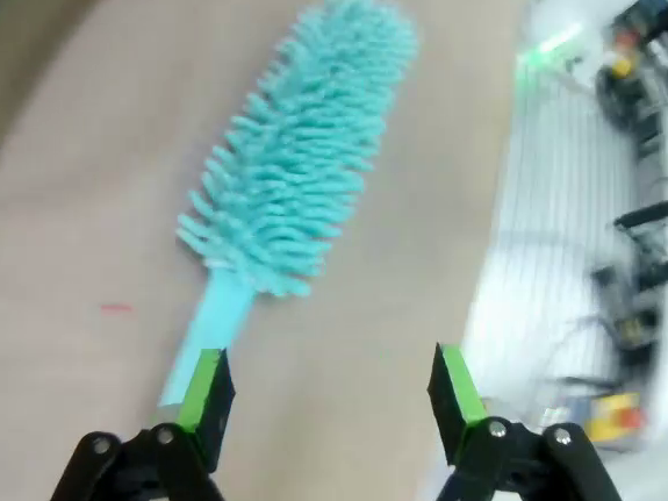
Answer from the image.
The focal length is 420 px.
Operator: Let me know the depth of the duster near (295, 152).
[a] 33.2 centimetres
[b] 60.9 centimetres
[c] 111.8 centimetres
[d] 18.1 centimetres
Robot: a
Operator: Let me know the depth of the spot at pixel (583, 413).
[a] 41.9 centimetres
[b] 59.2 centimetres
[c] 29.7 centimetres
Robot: b
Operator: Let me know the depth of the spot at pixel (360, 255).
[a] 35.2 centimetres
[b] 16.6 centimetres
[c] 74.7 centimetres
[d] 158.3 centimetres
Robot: a
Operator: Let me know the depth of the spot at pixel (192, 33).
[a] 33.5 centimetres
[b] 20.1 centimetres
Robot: a
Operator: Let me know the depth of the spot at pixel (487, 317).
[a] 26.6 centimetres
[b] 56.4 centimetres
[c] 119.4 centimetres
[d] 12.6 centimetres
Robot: b
